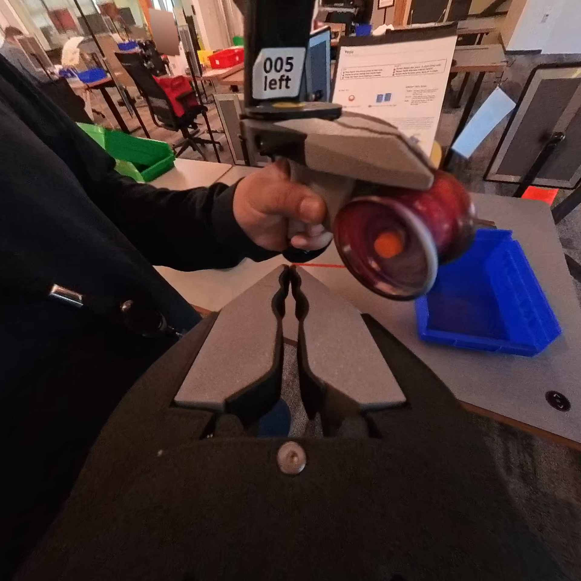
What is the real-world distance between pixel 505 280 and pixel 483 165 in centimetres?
256.9

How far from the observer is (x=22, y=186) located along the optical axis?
0.509ft

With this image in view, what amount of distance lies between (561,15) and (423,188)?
24.860 ft

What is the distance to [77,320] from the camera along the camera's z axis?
164mm

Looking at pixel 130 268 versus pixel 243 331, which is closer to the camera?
pixel 243 331

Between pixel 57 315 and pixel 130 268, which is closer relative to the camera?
pixel 57 315

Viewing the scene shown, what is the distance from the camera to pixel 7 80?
0.203 meters

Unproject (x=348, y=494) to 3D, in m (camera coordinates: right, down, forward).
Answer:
(0.011, 0.037, 0.045)

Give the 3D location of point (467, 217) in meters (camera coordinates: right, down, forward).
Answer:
(0.074, -0.031, 0.102)

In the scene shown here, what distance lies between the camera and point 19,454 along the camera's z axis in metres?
0.123

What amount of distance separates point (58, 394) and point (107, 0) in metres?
7.350

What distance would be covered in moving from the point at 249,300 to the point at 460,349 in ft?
1.901

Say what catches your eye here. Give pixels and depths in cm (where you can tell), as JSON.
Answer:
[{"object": "white instruction board", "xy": [393, 85], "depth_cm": 64.4}, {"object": "grey table", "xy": [490, 371], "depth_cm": 48.8}, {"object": "green bin", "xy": [138, 154], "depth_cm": 109.8}, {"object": "red yoyo", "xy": [405, 239], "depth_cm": 10.6}, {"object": "blue bin", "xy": [503, 298], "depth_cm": 56.6}, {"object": "thin red string", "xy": [317, 265]}]

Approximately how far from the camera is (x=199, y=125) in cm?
370.2

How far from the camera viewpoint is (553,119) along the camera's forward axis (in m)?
0.711

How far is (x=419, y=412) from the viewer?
6.2 cm

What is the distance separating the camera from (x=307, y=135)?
124 mm

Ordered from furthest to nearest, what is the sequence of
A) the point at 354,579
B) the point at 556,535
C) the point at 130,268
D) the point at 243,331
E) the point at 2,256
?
the point at 556,535 > the point at 130,268 > the point at 2,256 > the point at 243,331 > the point at 354,579
